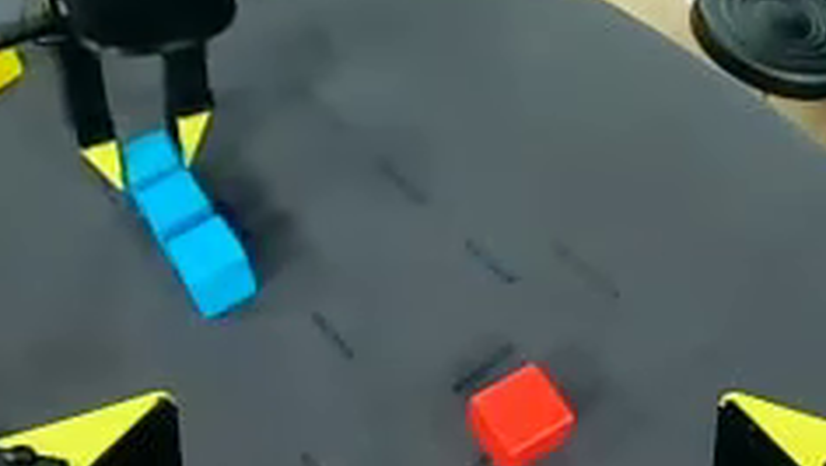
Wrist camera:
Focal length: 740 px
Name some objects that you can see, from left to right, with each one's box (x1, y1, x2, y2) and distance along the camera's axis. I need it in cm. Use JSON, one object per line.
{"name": "blue cube", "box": [122, 130, 182, 196], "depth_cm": 36.0}
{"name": "blue cube", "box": [130, 172, 214, 245], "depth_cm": 34.1}
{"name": "blue cube", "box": [164, 217, 256, 319], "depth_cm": 32.2}

